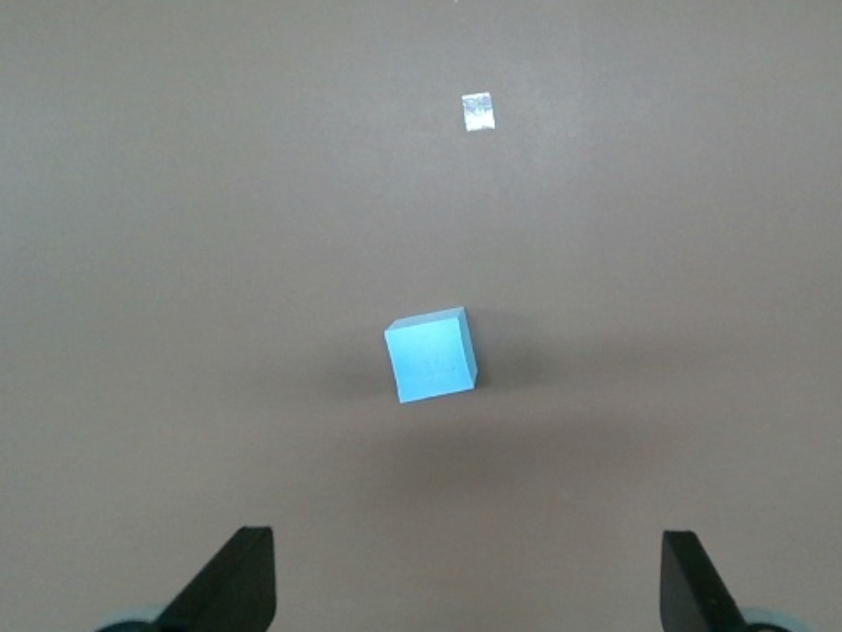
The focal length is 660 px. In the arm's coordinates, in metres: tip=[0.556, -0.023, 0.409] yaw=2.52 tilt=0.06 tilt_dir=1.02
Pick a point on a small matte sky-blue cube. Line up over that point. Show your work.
Small matte sky-blue cube: pixel (429, 346)
Where the gripper would land: (498, 296)
Error right in the picture ≈ -0.055 m
Error up in the picture ≈ -0.030 m
Picture right, in the arm's axes = (cos(yaw), sin(yaw)) = (cos(2.52), sin(2.52)) = (-0.813, 0.582)
Picture up, in the arm's axes = (-sin(yaw), cos(yaw)) = (-0.582, -0.813)
Move = error right × picture right + error up × picture up = -0.055 × (-0.813, 0.582) + (-0.030) × (-0.582, -0.813) = (0.062, -0.008) m
Goal = tip + move = (0.556, -0.023) + (0.062, -0.008) = (0.618, -0.031) m
Length of the move = √(0.062² + (-0.008)²) = 0.063 m
Lined up already (within 0.02 m)? 0.063 ≥ 0.02, so no
